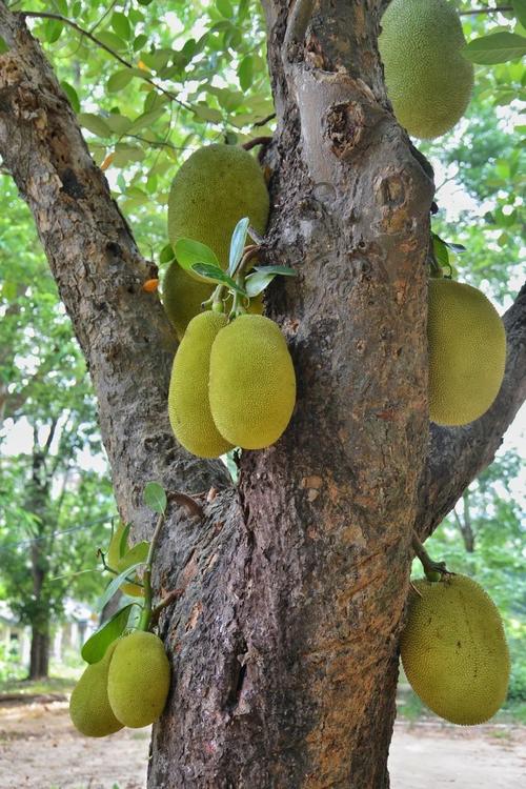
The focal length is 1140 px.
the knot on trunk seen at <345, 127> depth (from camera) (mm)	2188
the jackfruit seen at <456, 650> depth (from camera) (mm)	2314
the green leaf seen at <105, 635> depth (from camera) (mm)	2492
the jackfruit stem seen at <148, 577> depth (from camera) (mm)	2505
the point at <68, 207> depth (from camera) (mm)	3012
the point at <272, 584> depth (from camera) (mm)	2163
